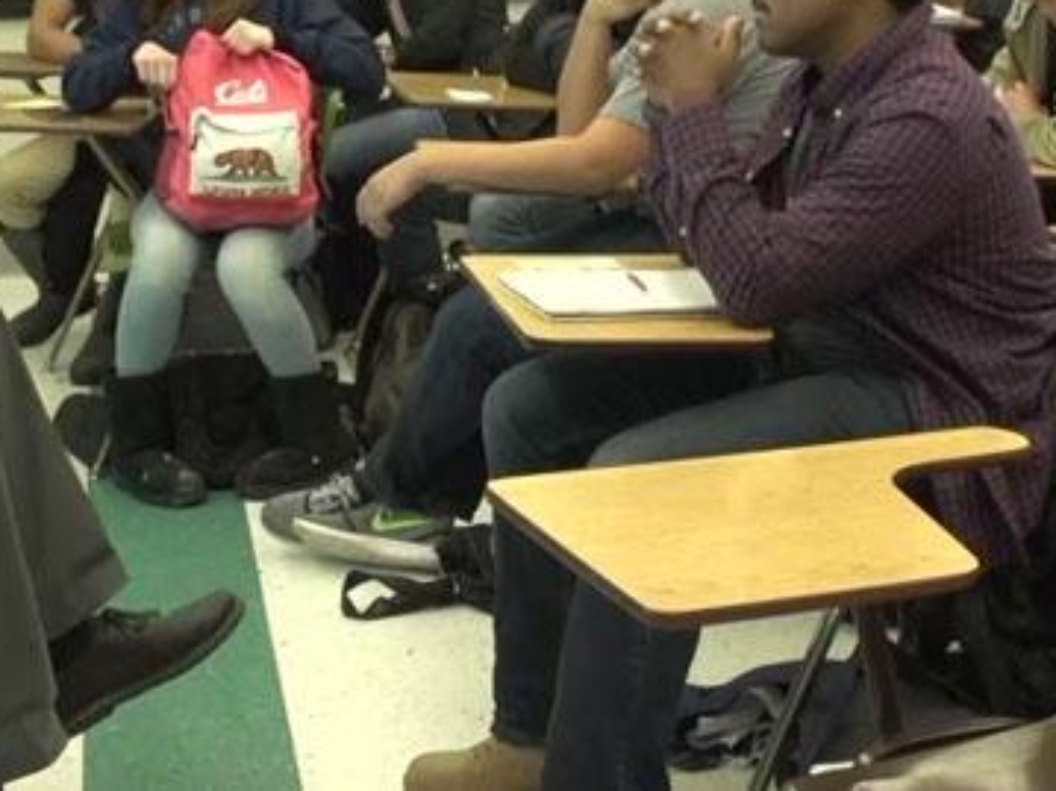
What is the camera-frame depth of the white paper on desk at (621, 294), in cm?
264.1
